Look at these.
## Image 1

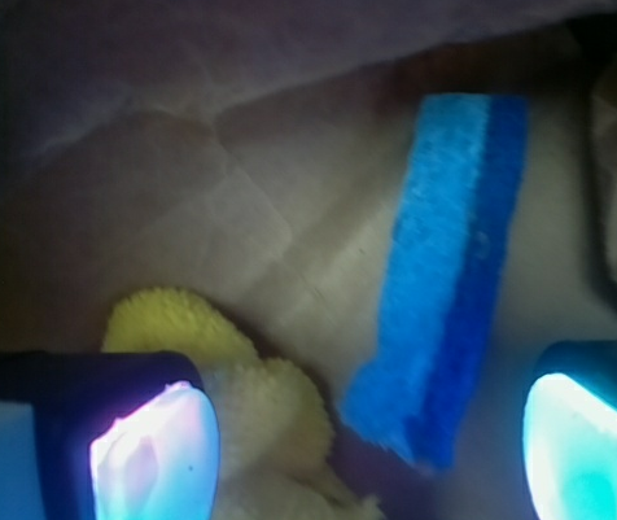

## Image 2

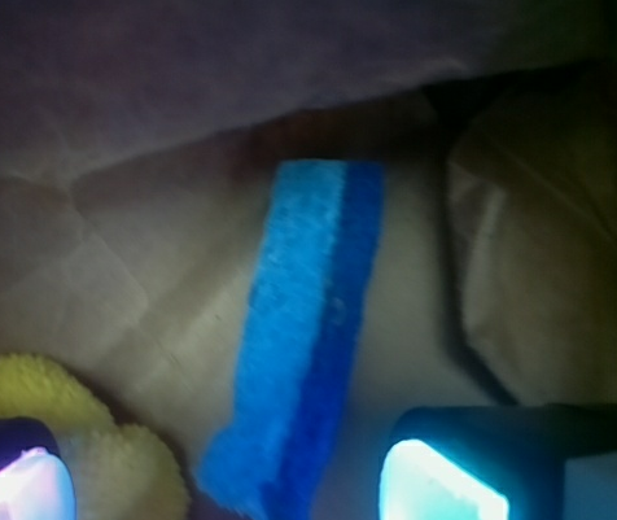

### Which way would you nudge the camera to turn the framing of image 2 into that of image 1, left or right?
left

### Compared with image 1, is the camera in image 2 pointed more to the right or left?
right

